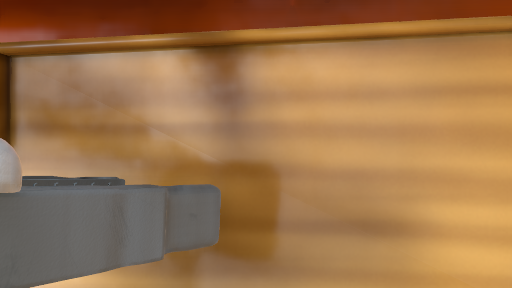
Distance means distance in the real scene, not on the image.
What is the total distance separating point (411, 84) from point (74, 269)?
181mm

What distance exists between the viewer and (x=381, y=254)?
0.753 feet

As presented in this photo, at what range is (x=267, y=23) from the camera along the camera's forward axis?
12.42 inches

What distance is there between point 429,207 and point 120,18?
242mm

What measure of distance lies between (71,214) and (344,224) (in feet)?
0.495

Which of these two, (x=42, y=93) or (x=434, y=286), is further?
(x=42, y=93)

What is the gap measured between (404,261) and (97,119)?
0.179 metres

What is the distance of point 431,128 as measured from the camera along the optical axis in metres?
0.228

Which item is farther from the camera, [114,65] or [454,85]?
[114,65]

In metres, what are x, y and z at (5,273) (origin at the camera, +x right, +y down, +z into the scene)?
(-0.056, 0.029, 0.102)

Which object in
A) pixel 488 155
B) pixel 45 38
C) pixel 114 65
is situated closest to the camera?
pixel 488 155

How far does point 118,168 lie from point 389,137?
145 millimetres

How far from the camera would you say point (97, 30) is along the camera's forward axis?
0.327 metres

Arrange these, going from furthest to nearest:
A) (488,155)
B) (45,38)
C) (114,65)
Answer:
(45,38) → (114,65) → (488,155)

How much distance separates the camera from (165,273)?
0.242m

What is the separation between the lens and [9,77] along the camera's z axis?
0.256 metres

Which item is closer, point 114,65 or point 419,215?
point 419,215

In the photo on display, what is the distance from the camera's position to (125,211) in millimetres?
130

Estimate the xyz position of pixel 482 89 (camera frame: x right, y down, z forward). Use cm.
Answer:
(11.3, -2.7, 22.6)

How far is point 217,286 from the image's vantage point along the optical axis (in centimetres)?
23.9

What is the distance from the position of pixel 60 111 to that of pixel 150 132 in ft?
0.175

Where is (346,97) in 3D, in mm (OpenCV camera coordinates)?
(47, -24, 234)

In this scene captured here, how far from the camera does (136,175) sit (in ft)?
0.806
